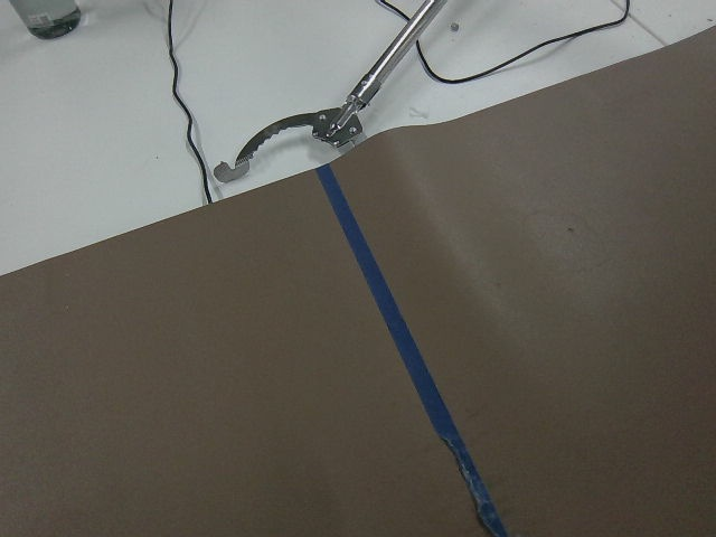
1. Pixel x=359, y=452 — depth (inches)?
About 10.2 inches from the camera.
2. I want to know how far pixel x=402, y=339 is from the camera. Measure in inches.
Approximately 11.3 inches.
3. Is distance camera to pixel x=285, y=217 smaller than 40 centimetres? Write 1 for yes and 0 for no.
1
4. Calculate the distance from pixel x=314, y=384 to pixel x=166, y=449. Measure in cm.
approx 8.3 centimetres
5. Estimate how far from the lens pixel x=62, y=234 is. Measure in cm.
Depth: 49.5 centimetres.
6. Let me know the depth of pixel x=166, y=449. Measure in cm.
Estimated at 27.0 centimetres.
